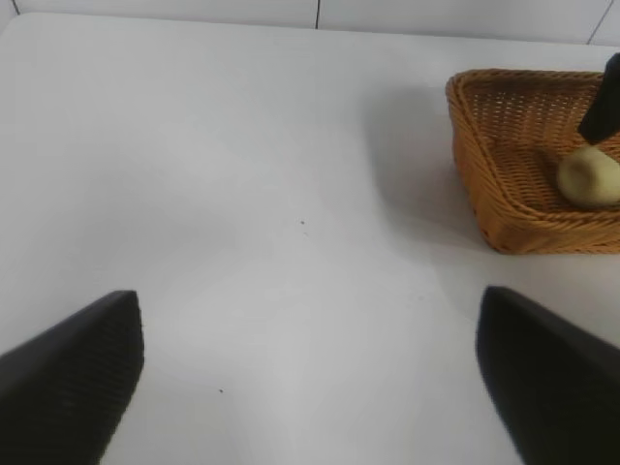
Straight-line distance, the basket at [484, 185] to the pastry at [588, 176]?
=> I get 12 centimeters.
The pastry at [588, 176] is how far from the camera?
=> 46 centimeters.
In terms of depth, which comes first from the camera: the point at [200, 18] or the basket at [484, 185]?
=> The basket at [484, 185].
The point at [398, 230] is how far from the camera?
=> Somewhere near 46 centimeters.
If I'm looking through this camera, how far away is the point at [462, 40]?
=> About 70 centimeters.
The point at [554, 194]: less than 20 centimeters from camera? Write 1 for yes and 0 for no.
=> 0
